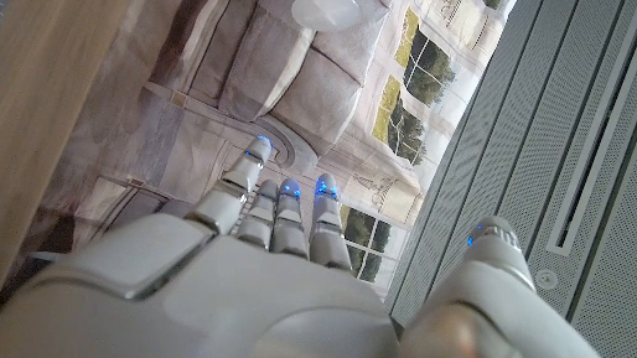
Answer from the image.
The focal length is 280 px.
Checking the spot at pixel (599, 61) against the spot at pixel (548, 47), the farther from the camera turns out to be the spot at pixel (548, 47).
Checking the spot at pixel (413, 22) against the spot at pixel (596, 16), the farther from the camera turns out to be the spot at pixel (596, 16).
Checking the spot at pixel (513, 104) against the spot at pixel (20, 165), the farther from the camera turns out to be the spot at pixel (513, 104).
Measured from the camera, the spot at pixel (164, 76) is 1.7 feet away.
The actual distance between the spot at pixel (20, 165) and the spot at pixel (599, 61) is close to 6.4 feet.
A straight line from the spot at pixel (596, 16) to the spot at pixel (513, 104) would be 1.5 feet long.
